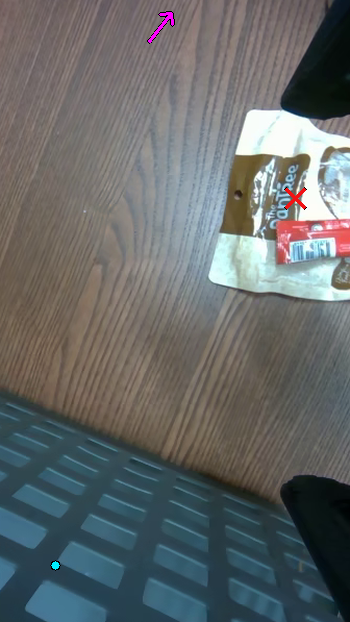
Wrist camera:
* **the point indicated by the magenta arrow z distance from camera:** 303mm
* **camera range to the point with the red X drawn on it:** 260mm
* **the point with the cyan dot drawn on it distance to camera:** 137mm
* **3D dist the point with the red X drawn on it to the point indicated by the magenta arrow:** 216mm
